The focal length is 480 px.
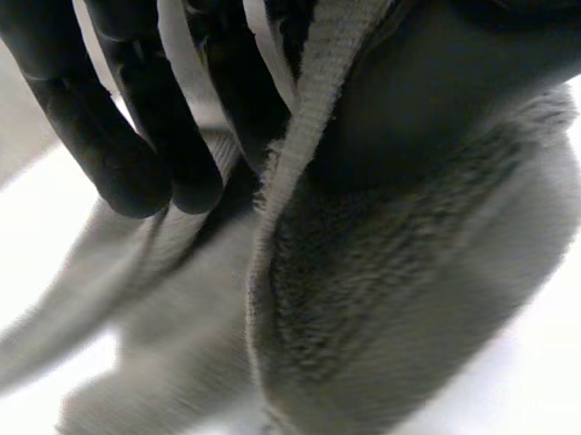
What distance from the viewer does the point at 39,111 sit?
26.95 inches

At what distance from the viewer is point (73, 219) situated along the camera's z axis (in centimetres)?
55.8

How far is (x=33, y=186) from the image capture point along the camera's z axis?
64.1 centimetres

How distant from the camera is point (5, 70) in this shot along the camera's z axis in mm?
646

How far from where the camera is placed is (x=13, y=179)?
676mm

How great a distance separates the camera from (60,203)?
0.588m
